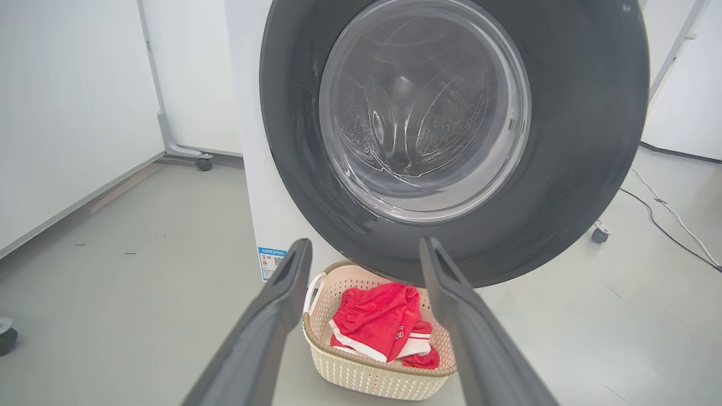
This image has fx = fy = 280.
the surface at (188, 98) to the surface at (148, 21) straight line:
24.9 centimeters.
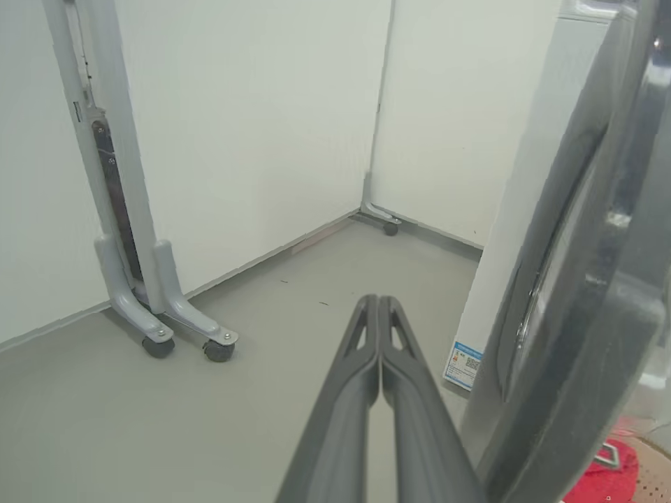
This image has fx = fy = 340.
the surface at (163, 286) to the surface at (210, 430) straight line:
33.9 centimeters.
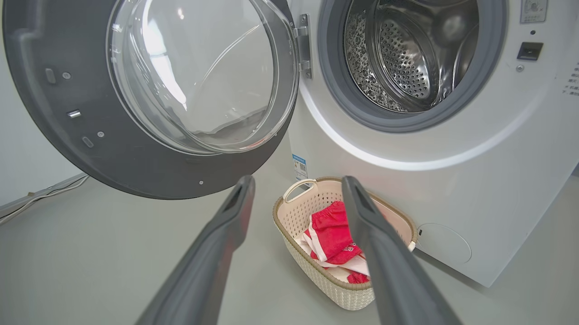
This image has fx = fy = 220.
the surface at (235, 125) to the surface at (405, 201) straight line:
35.7 centimeters.
